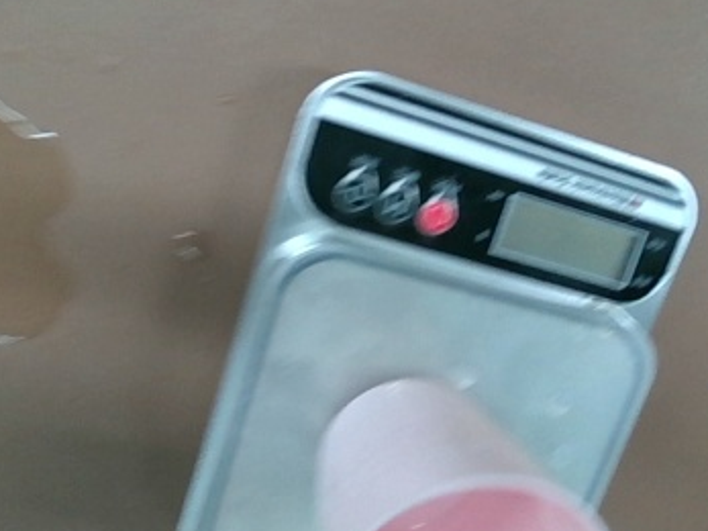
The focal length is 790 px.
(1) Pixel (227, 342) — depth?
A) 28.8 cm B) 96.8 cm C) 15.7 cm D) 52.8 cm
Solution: A
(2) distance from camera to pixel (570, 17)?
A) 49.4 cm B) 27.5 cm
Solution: B
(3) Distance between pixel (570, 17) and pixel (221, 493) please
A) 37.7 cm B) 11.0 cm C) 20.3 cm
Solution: C
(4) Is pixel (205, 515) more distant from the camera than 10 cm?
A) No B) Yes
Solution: B
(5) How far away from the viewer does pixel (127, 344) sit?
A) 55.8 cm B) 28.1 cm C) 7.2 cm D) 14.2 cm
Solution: B
